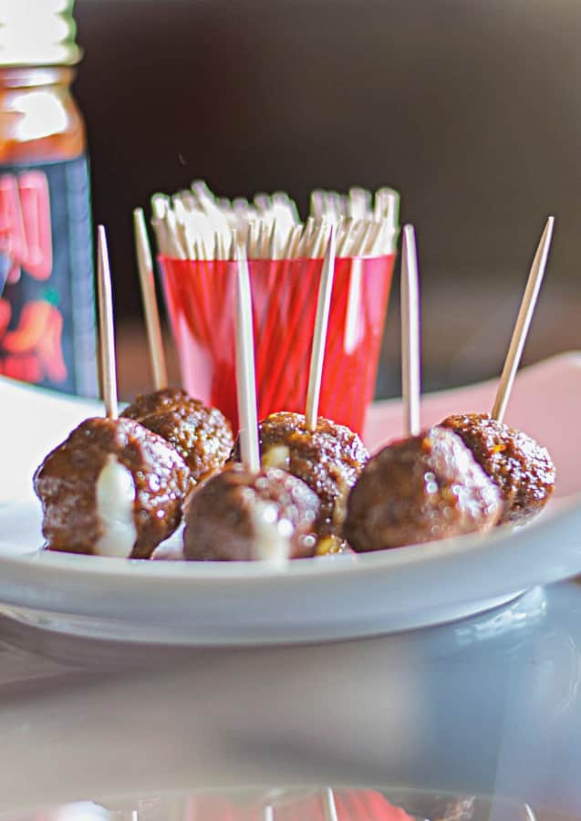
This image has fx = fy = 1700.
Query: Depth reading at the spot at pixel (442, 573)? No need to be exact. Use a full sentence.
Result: Seen from the camera, the spot at pixel (442, 573) lies at a depth of 27 cm.
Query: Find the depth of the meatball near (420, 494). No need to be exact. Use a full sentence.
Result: Relative to the camera, the meatball near (420, 494) sits at a depth of 30 cm.
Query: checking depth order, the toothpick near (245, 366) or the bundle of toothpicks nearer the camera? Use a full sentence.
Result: Of the toothpick near (245, 366) and the bundle of toothpicks, nearest the camera position is the toothpick.
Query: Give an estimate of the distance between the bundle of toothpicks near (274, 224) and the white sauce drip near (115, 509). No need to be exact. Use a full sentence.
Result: The segment joining the bundle of toothpicks near (274, 224) and the white sauce drip near (115, 509) has a length of 10 cm.
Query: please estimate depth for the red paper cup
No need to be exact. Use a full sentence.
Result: The depth of the red paper cup is 40 cm.
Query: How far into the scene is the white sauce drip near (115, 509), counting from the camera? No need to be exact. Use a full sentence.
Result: The estimated depth of the white sauce drip near (115, 509) from the camera is 31 cm.
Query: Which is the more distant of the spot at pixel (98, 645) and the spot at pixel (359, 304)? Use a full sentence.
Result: Checking the spot at pixel (98, 645) against the spot at pixel (359, 304), the farther from the camera turns out to be the spot at pixel (359, 304).
